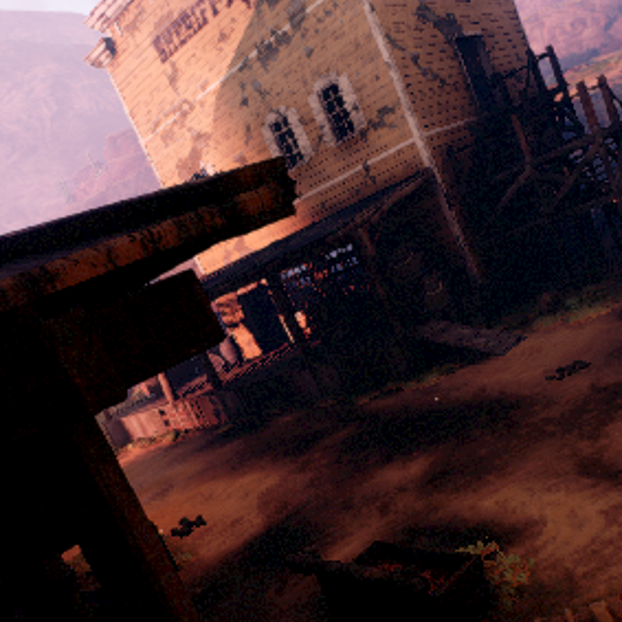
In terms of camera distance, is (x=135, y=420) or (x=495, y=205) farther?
(x=135, y=420)

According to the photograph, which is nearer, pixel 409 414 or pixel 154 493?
pixel 409 414

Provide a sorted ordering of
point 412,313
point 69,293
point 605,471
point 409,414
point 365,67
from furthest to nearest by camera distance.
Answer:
point 365,67 > point 412,313 > point 409,414 > point 605,471 > point 69,293

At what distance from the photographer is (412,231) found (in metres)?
18.9

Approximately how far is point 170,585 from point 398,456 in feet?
31.1

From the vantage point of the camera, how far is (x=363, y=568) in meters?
5.89

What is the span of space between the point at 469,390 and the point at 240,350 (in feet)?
43.3

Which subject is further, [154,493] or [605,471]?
[154,493]

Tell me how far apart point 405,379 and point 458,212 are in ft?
16.8

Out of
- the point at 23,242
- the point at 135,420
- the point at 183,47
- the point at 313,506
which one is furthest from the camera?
the point at 135,420

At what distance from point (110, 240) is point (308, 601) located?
7092mm

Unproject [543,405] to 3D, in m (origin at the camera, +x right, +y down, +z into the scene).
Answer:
(3.60, 1.47, 10.56)

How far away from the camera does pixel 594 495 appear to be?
23.7 feet

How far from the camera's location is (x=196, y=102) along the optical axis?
73.3 ft

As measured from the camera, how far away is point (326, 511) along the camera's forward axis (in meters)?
10.2

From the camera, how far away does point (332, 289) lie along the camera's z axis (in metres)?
21.3

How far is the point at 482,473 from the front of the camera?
906cm

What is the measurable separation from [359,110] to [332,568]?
14.6 metres

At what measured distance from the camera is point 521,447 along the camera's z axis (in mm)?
9335

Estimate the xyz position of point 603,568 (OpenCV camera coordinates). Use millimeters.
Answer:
(2592, 2277, 5893)

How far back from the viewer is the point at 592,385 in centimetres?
1047

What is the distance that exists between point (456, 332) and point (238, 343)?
11.1 m

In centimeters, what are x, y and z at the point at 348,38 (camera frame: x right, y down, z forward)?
(98, -666, 1826)
